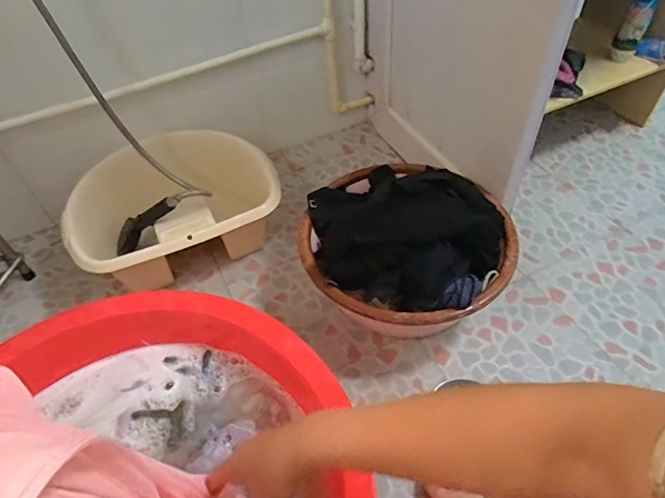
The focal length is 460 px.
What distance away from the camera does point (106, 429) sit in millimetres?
728

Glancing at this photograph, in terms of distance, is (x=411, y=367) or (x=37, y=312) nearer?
(x=411, y=367)

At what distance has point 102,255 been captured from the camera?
3.015ft

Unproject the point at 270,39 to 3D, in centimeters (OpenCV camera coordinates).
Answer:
(-14.7, -49.8, 108.9)

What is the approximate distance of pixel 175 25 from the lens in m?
0.989

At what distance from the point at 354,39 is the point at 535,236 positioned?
652 mm

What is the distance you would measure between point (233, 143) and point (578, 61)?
815mm

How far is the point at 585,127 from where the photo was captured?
1317mm

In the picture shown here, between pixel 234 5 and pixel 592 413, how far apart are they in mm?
1038

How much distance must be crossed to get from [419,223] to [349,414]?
49.2cm

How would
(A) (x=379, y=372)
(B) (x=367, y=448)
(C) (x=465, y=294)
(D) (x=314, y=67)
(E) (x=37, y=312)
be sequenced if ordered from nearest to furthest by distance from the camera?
1. (B) (x=367, y=448)
2. (C) (x=465, y=294)
3. (A) (x=379, y=372)
4. (E) (x=37, y=312)
5. (D) (x=314, y=67)

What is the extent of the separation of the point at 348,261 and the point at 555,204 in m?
0.632

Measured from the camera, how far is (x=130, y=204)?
41.52 inches

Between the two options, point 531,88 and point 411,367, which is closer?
point 531,88

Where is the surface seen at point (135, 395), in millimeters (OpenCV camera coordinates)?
(-330, 245, 766)

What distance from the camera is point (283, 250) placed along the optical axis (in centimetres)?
106.8

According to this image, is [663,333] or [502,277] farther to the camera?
[663,333]

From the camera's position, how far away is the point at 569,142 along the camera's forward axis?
1296 millimetres

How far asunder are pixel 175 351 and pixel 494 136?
0.736 meters

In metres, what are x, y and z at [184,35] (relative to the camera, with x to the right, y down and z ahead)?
(-0.326, -0.470, 1.010)

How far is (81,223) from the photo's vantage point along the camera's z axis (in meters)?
0.926

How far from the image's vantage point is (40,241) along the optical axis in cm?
111.3

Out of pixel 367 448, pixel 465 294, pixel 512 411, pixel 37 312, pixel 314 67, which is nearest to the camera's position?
pixel 512 411
